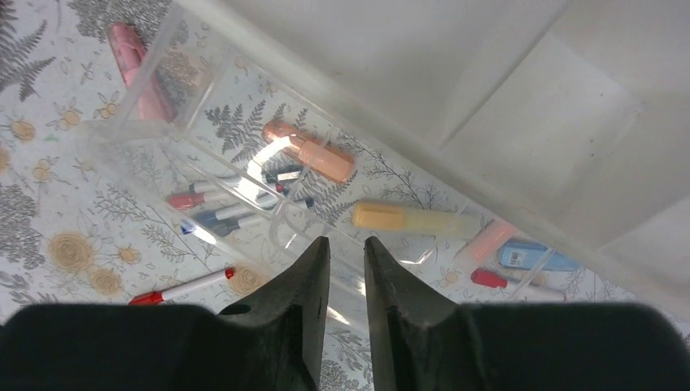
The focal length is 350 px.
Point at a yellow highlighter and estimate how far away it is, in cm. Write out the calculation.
Location: (374, 216)
Opposite edges: (353, 213), (480, 228)
Size in the image = √((480 - 353)² + (228 - 213)²) = 128 px
Real size ≈ 12.8 cm
Distance from the camera = focal length · real size / size in the image = 350 · 12.8 / 128 = 35.0 cm
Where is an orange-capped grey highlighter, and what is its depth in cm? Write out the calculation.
Location: (331, 162)
Opposite edges: (263, 128), (351, 173)
Size in the image = √((351 - 263)² + (173 - 128)²) = 99 px
Real size ≈ 8.6 cm
Distance from the camera = focal length · real size / size in the image = 350 · 8.6 / 99 = 30.4 cm
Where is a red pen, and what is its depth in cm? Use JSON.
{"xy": [188, 287], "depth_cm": 34.2}
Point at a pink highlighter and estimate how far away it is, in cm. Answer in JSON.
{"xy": [154, 107], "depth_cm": 29.5}
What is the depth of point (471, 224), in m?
0.35
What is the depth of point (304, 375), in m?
0.09
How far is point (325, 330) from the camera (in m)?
0.37
